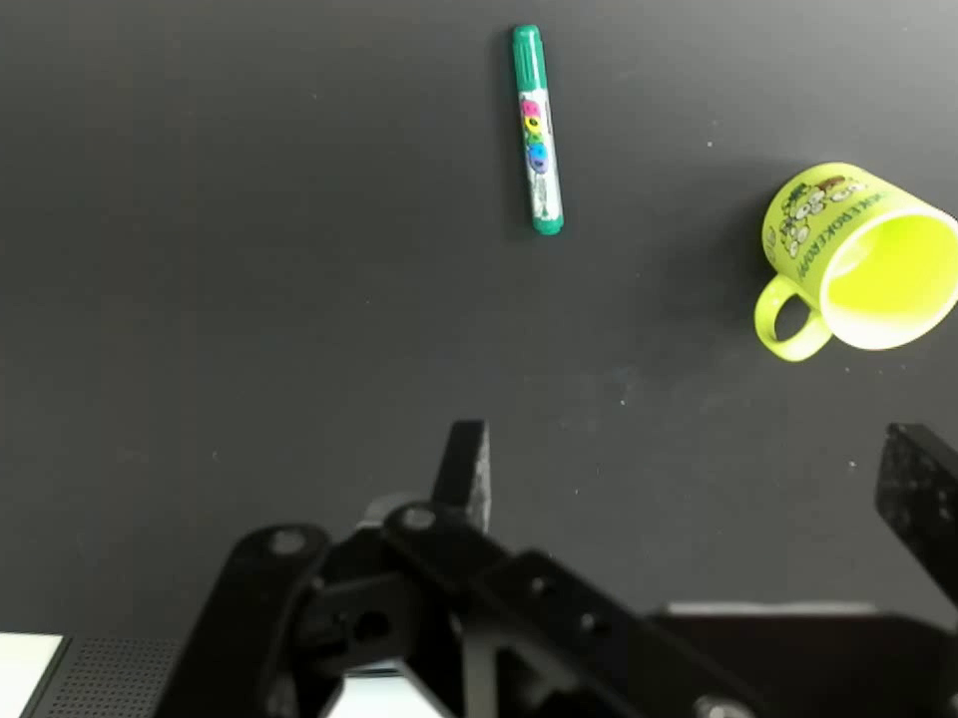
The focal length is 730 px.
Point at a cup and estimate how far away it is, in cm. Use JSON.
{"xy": [873, 282], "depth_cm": 47.8}
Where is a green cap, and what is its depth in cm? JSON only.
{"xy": [528, 46], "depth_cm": 40.5}
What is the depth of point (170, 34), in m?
0.394
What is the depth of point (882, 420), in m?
0.592
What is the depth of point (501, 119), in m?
0.437
